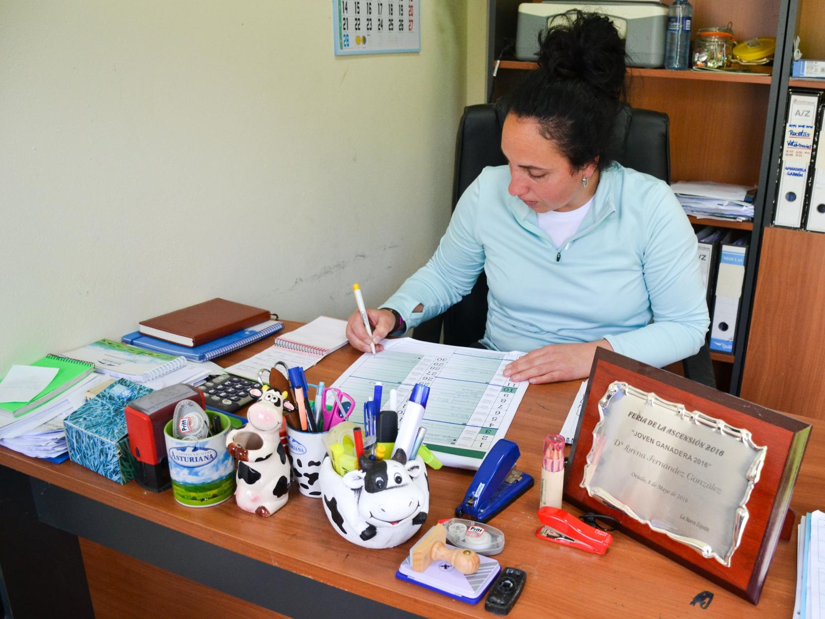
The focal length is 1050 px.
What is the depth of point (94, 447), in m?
1.416
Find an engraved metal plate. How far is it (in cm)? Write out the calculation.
Position in the image: (673, 470)
Edge pixels: (598, 408), (745, 519)
Size in the image = √((745 − 598)² + (519 − 408)²) = 184 px
Physical size ≈ 22.4 cm
Depth = focal length × physical size ÷ size in the image = 1050 × 22.4 ÷ 184 = 127.8 cm
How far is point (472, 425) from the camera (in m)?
1.543
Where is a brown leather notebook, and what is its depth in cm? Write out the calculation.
Position in the image: (202, 322)
Edge pixels: (139, 331), (268, 312)
Size in the image = √((268 − 139)² + (331 − 312)²) = 130 px
Physical size ≈ 22.4 cm
Depth = focal length × physical size ÷ size in the image = 1050 × 22.4 ÷ 130 = 180.9 cm
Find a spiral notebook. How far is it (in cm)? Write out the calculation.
Position in the image: (206, 348)
Edge pixels: (123, 342), (282, 328)
Size in the image = √((282 − 123)² + (342 − 328)²) = 160 px
Physical size ≈ 26.7 cm
Depth = focal length × physical size ÷ size in the image = 1050 × 26.7 ÷ 160 = 175.2 cm
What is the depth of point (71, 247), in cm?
166.6
